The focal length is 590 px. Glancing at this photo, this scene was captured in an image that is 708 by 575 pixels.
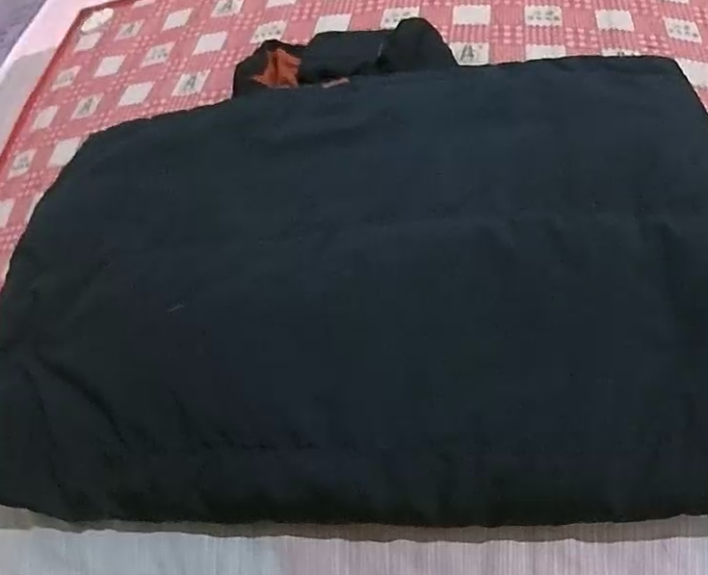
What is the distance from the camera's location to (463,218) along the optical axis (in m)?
0.411

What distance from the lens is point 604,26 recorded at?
60.0 cm

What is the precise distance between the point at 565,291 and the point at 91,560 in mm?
438

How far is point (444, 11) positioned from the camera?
2.147 feet

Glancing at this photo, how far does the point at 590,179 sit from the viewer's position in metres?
0.401

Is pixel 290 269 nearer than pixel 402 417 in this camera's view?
No

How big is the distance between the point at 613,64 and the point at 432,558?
0.430m

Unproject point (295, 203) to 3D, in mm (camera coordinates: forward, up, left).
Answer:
(459, 66, 46)

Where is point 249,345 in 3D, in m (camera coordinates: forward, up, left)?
(0.411, -0.038, 0.074)

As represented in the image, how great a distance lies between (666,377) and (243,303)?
29.3 cm

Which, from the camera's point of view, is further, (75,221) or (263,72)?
(263,72)

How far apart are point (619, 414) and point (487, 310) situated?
0.353 ft

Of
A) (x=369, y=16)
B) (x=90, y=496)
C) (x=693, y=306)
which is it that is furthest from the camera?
(x=369, y=16)

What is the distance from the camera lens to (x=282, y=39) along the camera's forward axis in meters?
0.685

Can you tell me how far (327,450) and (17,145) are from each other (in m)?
0.662

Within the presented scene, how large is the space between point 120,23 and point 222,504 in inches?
29.81

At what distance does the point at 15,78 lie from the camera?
82.7cm

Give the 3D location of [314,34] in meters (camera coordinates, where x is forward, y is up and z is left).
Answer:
(0.677, 0.312, 0.056)

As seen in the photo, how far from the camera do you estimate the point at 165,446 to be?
40.3cm

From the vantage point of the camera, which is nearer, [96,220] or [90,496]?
[90,496]

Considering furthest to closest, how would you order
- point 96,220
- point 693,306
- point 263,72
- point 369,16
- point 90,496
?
point 369,16 → point 263,72 → point 96,220 → point 90,496 → point 693,306

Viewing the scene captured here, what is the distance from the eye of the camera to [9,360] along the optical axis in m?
0.455

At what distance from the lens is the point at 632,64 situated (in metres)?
0.449
